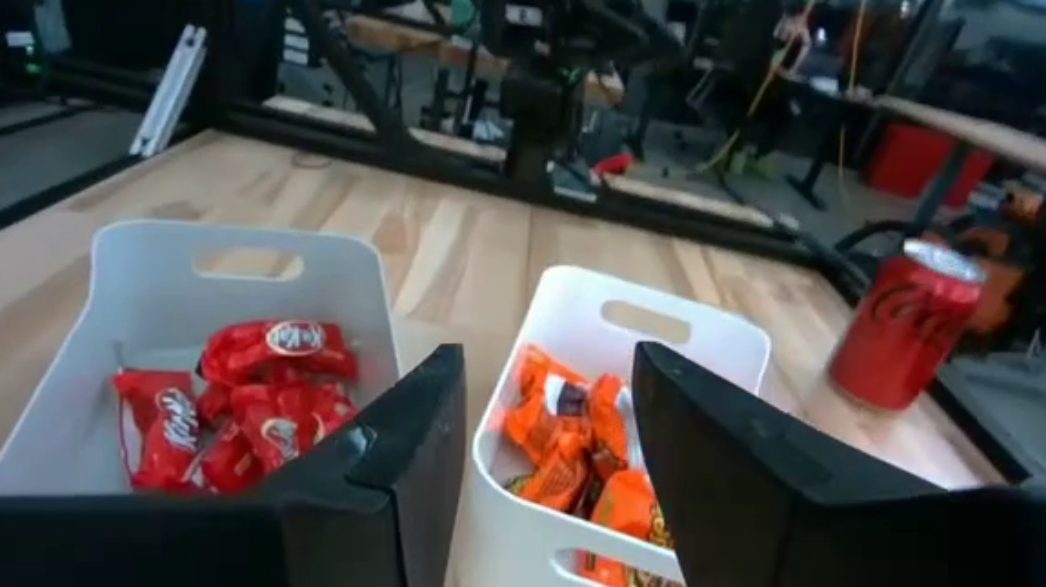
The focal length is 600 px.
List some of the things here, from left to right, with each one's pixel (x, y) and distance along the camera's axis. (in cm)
red candy packet: [160, 404]; 27.5 cm
red candy packet: [213, 402]; 28.2 cm
red candy packet: [230, 462]; 24.9 cm
red candy packet: [242, 353]; 28.4 cm
red candy packet: [275, 433]; 25.9 cm
red candy packet: [331, 407]; 28.3 cm
orange candy packet: [553, 404]; 34.3 cm
orange candy packet: [563, 477]; 28.2 cm
orange candy packet: [615, 447]; 28.9 cm
red plastic bin: [906, 157]; 425.3 cm
red soda can: [921, 300]; 41.0 cm

